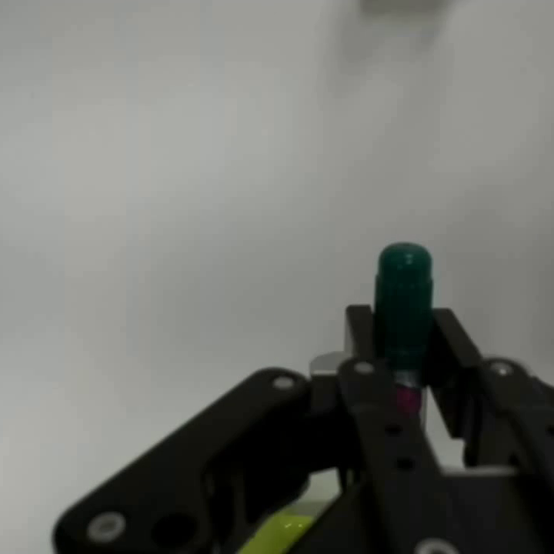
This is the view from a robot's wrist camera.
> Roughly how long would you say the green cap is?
0.042 m
